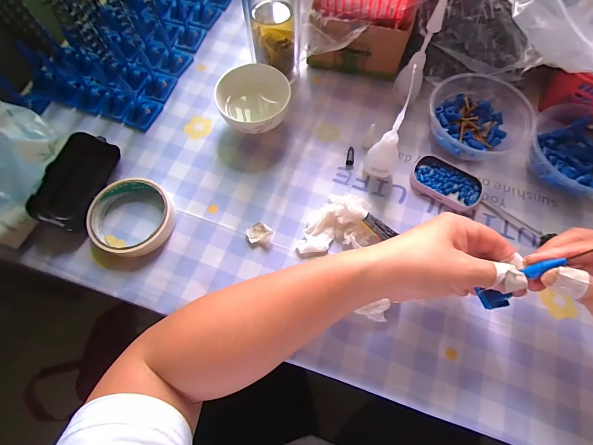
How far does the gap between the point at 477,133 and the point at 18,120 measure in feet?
1.748

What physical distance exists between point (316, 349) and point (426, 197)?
0.214 metres

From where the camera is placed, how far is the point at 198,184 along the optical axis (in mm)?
366

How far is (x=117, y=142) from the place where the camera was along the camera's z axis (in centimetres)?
38.6

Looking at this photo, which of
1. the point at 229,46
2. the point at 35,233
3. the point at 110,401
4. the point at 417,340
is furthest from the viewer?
the point at 229,46

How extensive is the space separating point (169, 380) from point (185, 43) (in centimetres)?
43.9

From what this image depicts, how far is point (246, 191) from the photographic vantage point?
1.191 feet

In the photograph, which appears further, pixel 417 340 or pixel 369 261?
pixel 417 340

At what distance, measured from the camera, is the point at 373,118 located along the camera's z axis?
1.310 feet

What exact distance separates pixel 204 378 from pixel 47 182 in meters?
0.260

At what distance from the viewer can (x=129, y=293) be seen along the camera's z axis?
0.318 metres

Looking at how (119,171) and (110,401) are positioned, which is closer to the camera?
(110,401)

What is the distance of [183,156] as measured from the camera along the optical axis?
379 millimetres

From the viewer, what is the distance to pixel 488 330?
0.988ft

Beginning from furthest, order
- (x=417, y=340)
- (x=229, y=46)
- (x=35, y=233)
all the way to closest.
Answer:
(x=229, y=46)
(x=35, y=233)
(x=417, y=340)

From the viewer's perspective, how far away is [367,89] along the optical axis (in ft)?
1.374

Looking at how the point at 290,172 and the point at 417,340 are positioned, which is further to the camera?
the point at 290,172

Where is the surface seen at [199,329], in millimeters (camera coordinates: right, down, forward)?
(-75, 82, 234)

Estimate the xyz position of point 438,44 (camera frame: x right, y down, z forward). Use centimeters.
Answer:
(16.6, -20.8, 35.4)

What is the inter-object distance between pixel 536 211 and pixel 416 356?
0.221 m

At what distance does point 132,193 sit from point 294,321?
0.249 m

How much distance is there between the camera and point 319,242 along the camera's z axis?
32.5 centimetres

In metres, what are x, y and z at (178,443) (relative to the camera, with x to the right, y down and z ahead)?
(-0.083, 0.155, 0.214)
